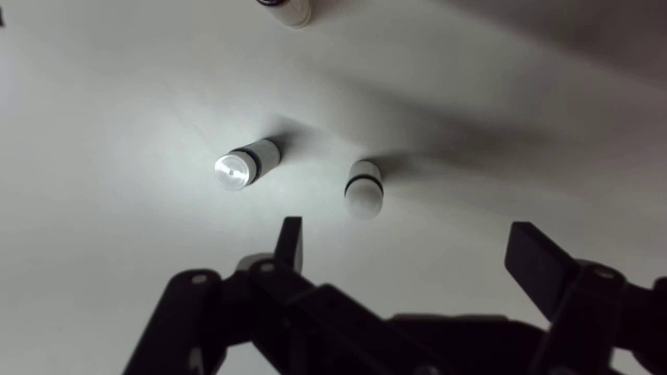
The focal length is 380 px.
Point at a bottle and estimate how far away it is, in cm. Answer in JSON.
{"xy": [246, 163], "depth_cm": 22.1}
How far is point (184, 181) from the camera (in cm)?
30.5
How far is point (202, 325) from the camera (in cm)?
9.2
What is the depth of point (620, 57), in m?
0.259
